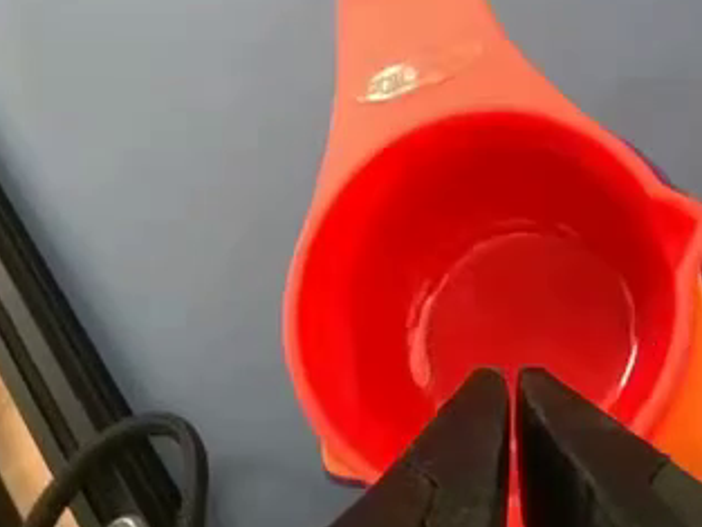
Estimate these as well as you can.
more distant: the red cup near (494, 321) or pixel (220, 232)	pixel (220, 232)
pixel (178, 348) depth (mm)	225
camera-to-pixel (263, 272) distance (mm)	219
